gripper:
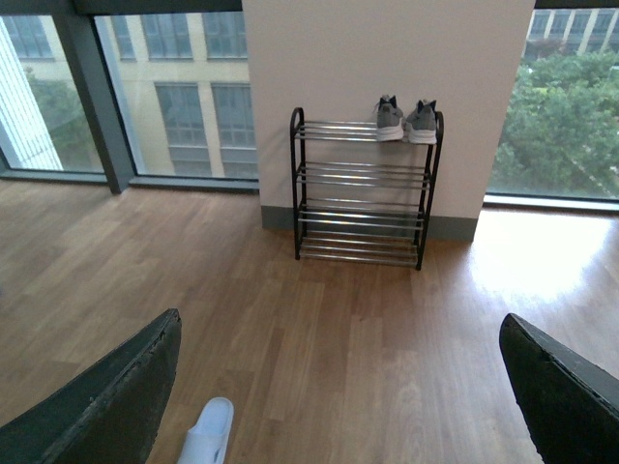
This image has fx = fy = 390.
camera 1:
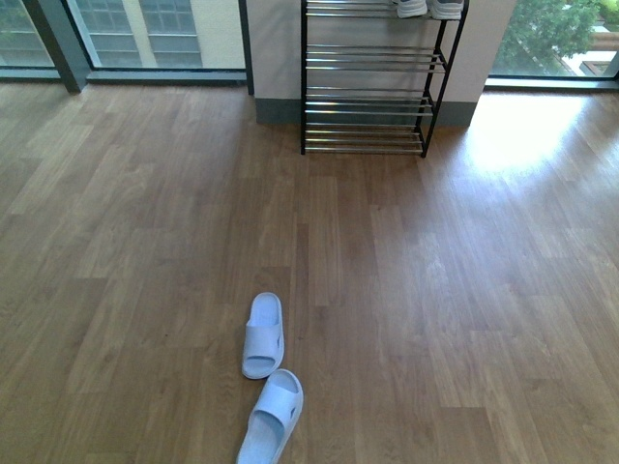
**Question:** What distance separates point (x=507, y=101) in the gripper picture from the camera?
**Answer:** 1.24 m

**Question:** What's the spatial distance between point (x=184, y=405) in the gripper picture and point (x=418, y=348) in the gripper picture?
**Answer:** 0.63 m

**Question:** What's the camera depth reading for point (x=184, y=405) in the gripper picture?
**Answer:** 0.93 m

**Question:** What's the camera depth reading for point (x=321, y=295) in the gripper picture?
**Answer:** 1.25 m

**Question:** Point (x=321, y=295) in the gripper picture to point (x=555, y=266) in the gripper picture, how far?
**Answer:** 0.87 m

